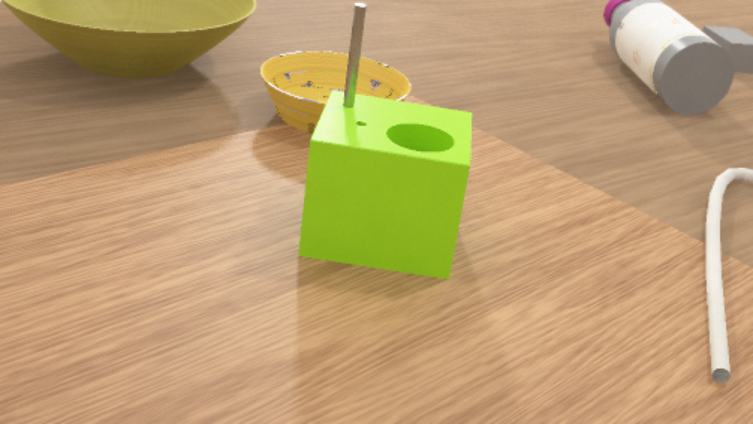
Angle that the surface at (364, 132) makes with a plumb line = 88 degrees
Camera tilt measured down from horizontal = 28 degrees
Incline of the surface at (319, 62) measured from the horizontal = 65 degrees
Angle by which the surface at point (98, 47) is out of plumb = 43 degrees
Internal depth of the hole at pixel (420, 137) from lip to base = 1.2 centimeters
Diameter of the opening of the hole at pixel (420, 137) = 2.9 centimeters
